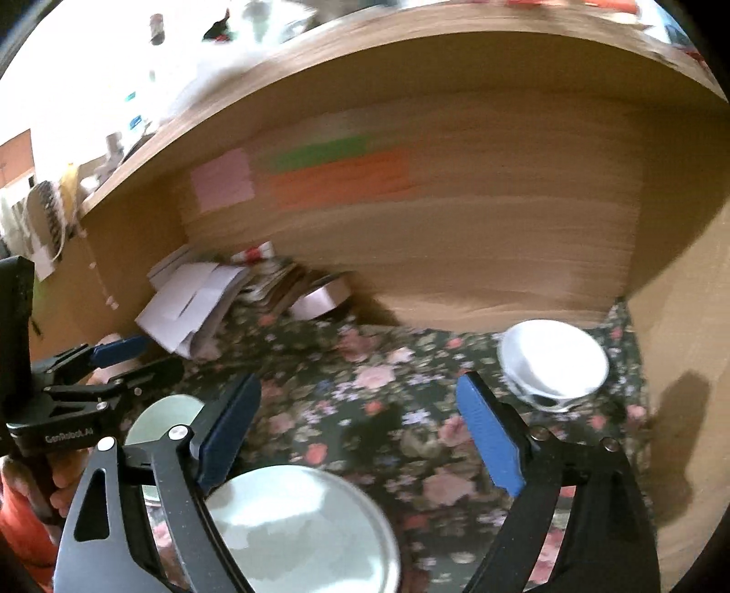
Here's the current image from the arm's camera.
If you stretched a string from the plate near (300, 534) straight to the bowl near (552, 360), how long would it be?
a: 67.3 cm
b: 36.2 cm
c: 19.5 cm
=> b
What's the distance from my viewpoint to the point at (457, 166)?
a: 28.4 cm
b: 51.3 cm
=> a
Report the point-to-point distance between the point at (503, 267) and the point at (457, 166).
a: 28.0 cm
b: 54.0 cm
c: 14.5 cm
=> c
